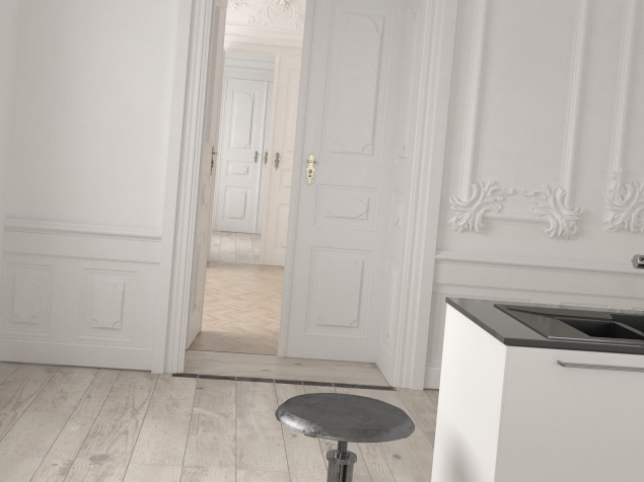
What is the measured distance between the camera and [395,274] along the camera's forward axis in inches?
211

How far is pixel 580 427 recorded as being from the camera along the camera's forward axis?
2304mm

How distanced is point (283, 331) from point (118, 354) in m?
1.13

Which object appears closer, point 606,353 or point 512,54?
point 606,353

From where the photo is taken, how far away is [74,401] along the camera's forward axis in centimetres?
442

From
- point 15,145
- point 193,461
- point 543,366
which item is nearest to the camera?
point 543,366

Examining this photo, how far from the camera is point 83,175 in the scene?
4990mm

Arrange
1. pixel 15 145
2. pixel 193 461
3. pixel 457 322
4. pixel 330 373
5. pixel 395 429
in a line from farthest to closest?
pixel 330 373 > pixel 15 145 > pixel 193 461 > pixel 457 322 > pixel 395 429

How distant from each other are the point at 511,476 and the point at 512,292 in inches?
121

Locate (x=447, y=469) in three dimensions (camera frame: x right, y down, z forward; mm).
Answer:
(376, 684, 2746)

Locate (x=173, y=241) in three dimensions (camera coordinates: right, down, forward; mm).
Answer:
(-837, 2, 5048)

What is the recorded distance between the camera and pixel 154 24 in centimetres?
494

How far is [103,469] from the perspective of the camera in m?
3.56

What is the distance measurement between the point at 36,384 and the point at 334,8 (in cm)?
286

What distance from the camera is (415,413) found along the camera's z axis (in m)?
4.76

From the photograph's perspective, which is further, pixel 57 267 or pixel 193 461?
pixel 57 267

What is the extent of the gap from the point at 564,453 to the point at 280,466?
172 centimetres

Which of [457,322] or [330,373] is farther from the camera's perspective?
[330,373]

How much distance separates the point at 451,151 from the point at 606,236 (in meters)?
1.05

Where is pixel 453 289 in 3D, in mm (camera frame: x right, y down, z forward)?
(763, 277, 5247)

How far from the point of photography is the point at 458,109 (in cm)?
516

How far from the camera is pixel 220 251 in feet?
37.2

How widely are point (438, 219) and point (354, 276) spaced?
80 cm
